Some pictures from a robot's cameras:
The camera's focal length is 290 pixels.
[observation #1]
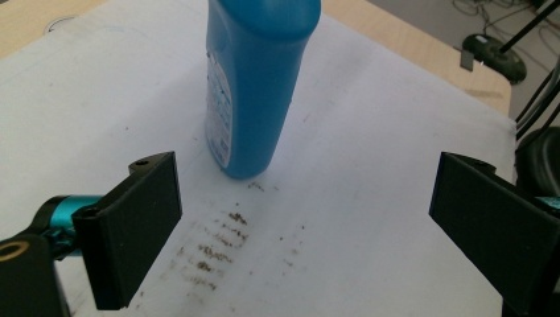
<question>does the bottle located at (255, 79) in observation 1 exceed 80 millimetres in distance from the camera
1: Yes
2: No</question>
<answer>1: Yes</answer>
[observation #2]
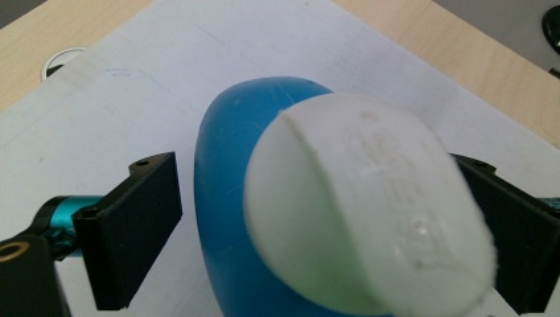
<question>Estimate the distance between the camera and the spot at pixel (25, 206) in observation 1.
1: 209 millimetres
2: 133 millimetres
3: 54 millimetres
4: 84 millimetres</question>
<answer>1: 209 millimetres</answer>
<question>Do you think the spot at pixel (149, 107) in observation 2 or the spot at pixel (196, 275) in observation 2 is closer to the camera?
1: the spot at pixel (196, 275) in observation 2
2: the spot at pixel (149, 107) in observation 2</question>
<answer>1: the spot at pixel (196, 275) in observation 2</answer>
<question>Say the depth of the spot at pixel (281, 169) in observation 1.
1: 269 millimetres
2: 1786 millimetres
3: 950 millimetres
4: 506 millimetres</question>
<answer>1: 269 millimetres</answer>
